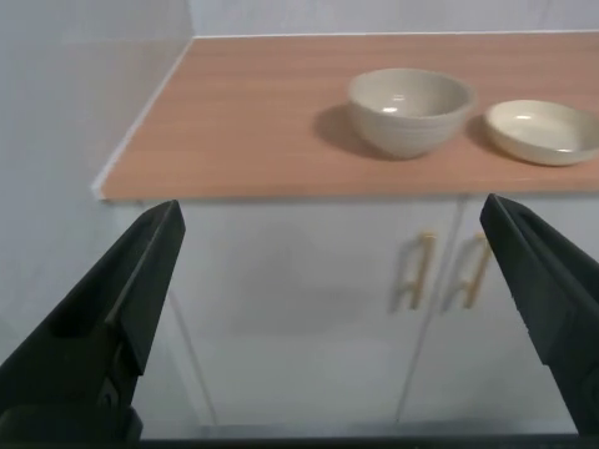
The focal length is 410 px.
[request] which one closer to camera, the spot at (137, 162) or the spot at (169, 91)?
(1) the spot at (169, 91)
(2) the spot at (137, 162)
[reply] 2
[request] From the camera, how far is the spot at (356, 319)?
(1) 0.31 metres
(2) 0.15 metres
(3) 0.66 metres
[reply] 3
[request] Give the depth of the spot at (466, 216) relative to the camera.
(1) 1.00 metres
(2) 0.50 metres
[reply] 2
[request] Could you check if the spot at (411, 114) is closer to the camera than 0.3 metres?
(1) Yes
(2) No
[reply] 2
